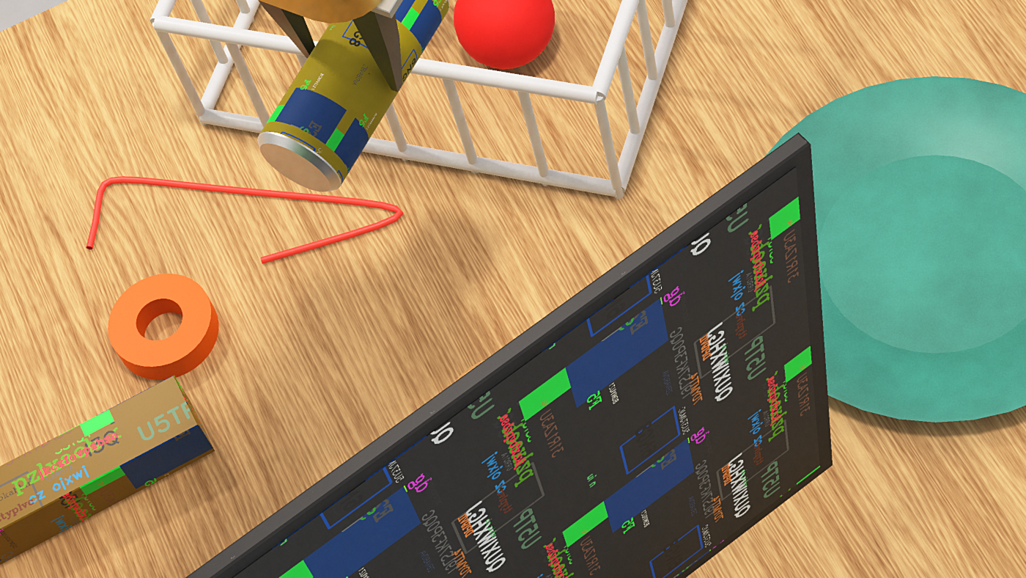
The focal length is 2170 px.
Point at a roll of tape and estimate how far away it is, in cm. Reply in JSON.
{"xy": [171, 348], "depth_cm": 142.7}
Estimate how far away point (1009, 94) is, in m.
1.43
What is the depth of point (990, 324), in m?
1.36
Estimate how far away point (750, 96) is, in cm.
147.8
